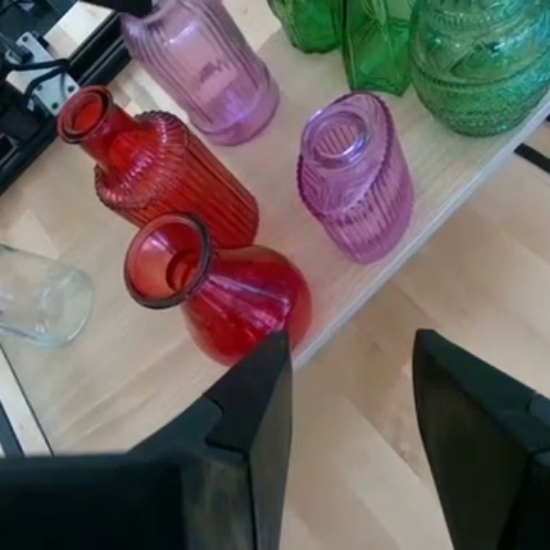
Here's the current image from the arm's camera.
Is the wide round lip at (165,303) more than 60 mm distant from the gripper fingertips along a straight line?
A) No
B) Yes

B

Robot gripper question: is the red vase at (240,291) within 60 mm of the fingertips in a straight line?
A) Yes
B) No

B

